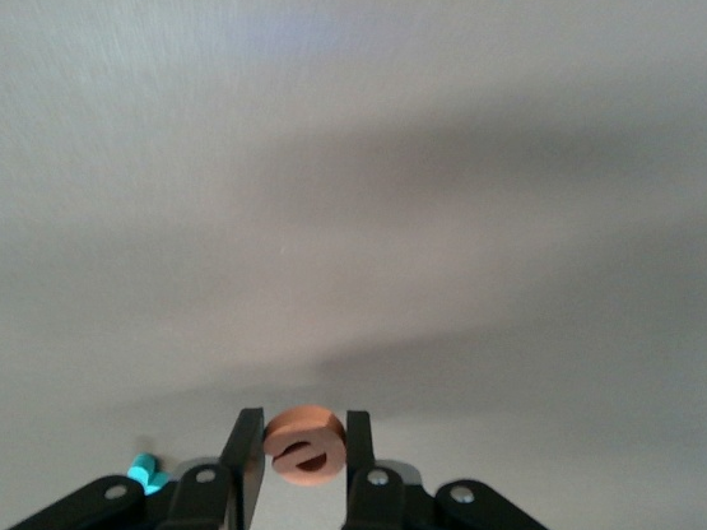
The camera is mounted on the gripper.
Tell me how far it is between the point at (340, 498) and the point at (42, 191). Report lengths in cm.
16.9 cm
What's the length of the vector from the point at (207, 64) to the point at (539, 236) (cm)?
12.6 cm
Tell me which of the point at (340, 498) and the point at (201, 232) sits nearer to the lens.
the point at (201, 232)
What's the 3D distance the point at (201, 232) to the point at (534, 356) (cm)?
13.2 cm
